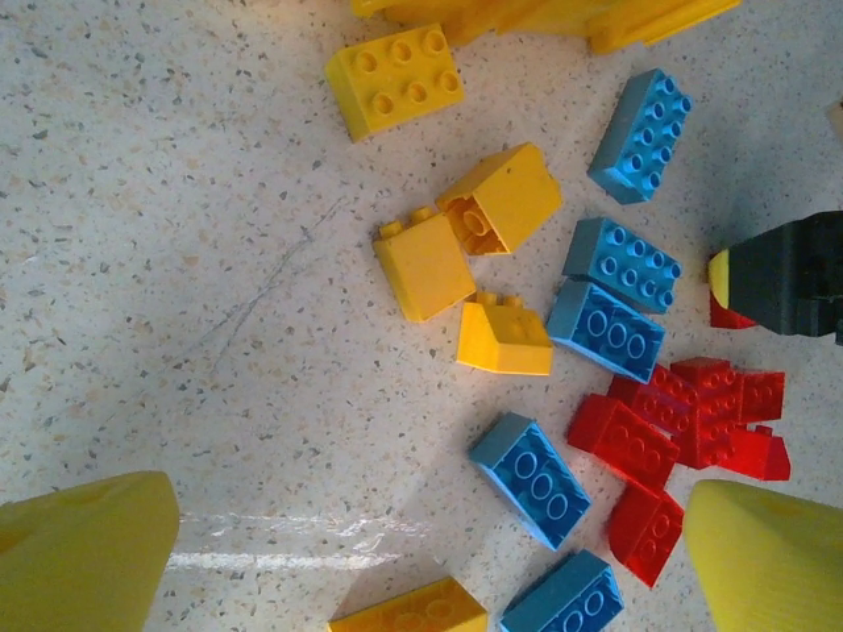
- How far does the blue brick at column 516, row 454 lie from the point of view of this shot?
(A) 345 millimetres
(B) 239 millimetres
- B
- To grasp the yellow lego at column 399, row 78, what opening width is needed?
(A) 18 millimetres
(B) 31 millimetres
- B
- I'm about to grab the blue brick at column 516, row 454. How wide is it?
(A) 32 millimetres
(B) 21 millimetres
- A
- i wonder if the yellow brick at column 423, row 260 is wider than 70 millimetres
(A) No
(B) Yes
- A
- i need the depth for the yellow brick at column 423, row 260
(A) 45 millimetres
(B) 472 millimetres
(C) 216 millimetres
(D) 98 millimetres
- C
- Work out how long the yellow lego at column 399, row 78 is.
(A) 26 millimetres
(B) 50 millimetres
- B
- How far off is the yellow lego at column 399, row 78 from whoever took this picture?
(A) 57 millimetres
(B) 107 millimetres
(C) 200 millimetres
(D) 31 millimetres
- C
